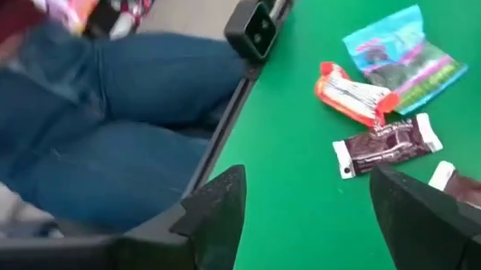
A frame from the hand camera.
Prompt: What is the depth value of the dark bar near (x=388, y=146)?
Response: 226mm.

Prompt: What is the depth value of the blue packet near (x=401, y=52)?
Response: 255mm.

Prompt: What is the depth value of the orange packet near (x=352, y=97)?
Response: 244mm.

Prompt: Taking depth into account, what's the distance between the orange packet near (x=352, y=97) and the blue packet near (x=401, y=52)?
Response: 63mm.

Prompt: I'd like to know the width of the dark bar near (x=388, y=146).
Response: 31mm.

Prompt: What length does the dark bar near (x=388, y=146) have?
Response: 75mm.

